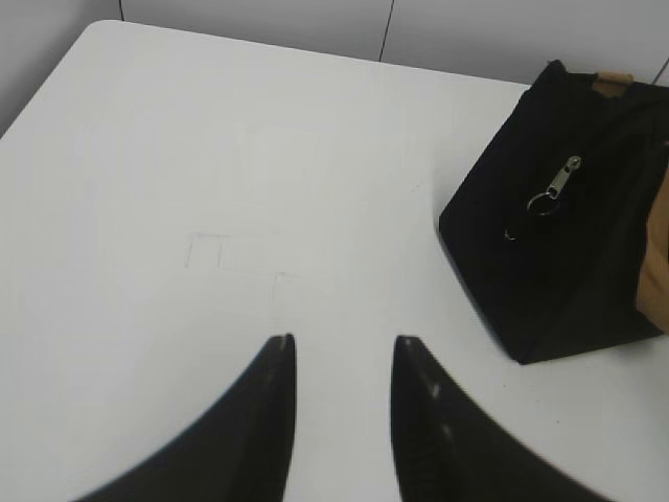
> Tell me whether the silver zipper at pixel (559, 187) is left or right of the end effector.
Right.
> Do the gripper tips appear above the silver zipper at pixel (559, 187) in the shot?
No.
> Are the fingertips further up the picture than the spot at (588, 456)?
Yes.
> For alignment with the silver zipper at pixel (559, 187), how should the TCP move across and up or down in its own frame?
15.1 centimeters right / 2.2 centimeters down.
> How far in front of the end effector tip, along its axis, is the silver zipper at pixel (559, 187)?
Around 24.9 centimeters.
